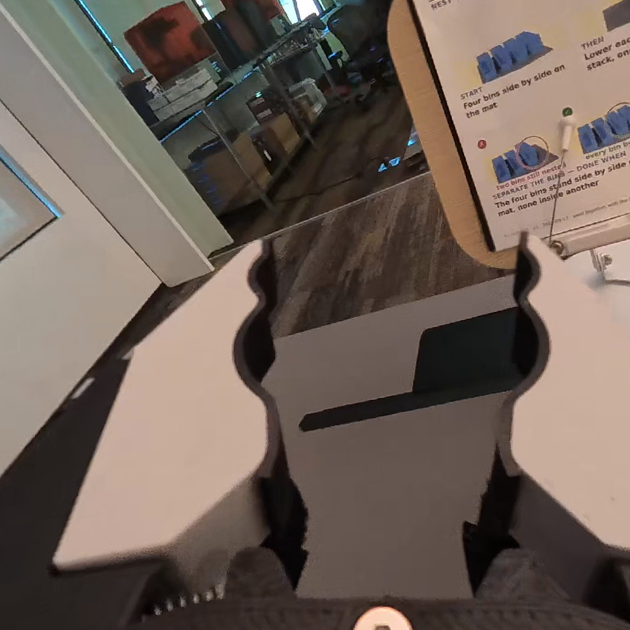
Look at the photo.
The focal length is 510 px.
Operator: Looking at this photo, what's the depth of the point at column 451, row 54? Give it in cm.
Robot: 34.9cm
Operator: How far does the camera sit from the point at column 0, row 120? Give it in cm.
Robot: 307.4cm
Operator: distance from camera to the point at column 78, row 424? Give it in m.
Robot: 0.087m
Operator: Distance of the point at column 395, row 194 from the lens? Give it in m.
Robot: 2.882m
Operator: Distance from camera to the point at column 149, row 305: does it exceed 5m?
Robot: no
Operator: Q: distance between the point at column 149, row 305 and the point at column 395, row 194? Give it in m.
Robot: 1.815m
